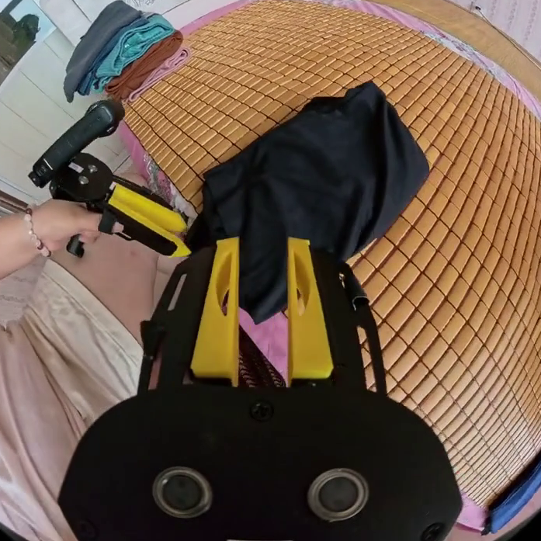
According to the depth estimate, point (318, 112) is 19.0 cm from the camera.
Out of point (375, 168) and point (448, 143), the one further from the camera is point (448, 143).
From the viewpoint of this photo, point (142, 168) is 32.2 cm away.
